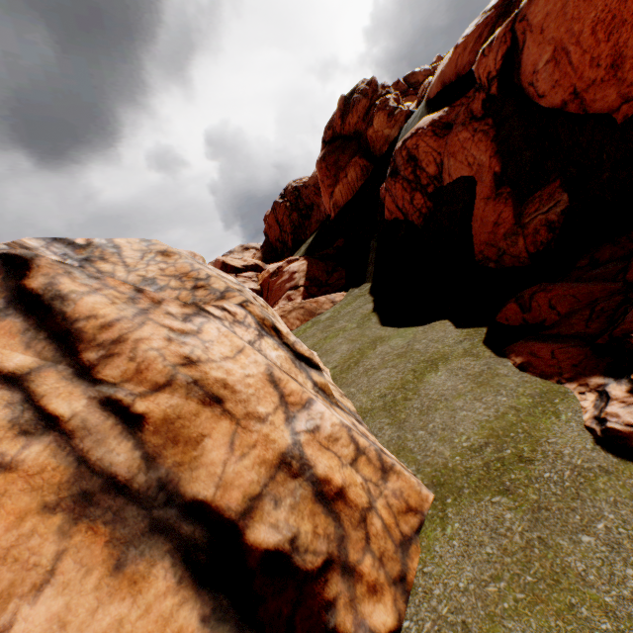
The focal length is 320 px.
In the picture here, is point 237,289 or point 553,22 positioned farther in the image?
point 553,22

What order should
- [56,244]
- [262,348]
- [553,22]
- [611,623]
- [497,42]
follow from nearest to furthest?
[611,623]
[262,348]
[56,244]
[553,22]
[497,42]

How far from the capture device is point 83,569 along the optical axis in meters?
2.99

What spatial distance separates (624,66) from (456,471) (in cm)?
1170

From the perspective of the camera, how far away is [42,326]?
166 inches

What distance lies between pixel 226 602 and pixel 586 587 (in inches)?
162

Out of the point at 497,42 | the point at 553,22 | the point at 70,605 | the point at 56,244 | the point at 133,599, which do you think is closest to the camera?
the point at 70,605

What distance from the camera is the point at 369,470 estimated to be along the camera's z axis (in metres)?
5.33

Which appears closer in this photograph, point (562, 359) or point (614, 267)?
point (562, 359)

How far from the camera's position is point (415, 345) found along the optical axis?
10492 mm

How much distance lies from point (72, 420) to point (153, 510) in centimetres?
138

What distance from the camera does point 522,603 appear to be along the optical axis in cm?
378

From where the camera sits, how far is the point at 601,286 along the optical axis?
7.67m

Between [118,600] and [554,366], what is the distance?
8.17 m

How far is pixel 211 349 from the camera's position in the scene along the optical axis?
535 cm

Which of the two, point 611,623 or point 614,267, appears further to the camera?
point 614,267

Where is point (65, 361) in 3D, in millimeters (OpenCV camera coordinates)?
(-3262, 585, 4117)

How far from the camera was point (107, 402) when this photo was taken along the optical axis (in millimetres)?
3959

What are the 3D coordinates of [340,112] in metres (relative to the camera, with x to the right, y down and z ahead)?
(2.30, -19.39, 30.05)

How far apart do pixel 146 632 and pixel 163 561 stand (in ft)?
1.73

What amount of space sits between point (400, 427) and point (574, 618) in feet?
13.0

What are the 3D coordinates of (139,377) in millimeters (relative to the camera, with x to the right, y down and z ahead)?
(-2438, 840, 4371)

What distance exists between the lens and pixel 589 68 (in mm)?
9203
